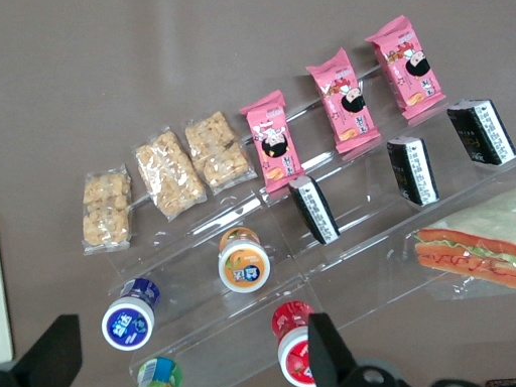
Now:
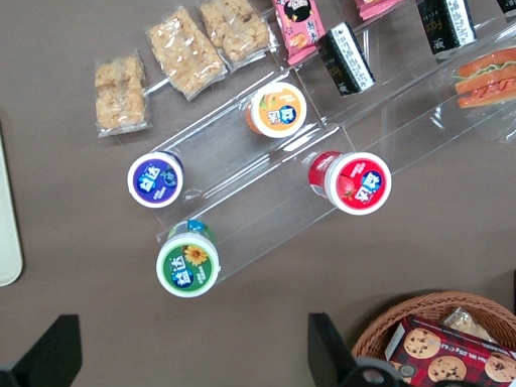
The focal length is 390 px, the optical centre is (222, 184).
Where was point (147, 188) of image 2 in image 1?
[119, 334]
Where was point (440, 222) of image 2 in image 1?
[412, 333]
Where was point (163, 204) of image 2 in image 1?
[134, 347]
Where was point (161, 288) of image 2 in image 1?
hidden
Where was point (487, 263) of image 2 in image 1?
[457, 374]
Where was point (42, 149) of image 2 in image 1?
[35, 251]
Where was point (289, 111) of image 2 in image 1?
[253, 270]
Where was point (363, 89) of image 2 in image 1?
[327, 242]
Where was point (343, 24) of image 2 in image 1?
[310, 183]
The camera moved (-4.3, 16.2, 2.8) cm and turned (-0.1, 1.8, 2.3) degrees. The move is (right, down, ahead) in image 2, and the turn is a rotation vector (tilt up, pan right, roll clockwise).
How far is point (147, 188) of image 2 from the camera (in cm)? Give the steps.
Same point in image 1: (119, 334)
Lens distortion: small
Corrected for the turn = (119, 334) rotated by (0.1, -1.8, -2.3) degrees = (112, 339)
Parallax in y = 339 − 188 = 151 px
Pixels from centre = 339 − 184 = 155 px
Depth = (focal length × move down − pixels from centre × move ahead) ÷ parallax = (390 × 16.2 − 155 × 2.8) ÷ 151 = (6318 − 434) ÷ 151 = 5884 ÷ 151 = 39.0 cm
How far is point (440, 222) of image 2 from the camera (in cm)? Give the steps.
Same point in image 1: (412, 333)
Lens distortion: small
Corrected for the turn = (412, 333) rotated by (0.1, -1.8, -2.3) degrees = (403, 323)
Parallax in y = 323 − 222 = 101 px
Pixels from centre = 323 − 184 = 139 px
Depth = (focal length × move down − pixels from centre × move ahead) ÷ parallax = (390 × 16.2 − 139 × 2.8) ÷ 101 = (6318 − 389.2) ÷ 101 = 5928.8 ÷ 101 = 58.7 cm
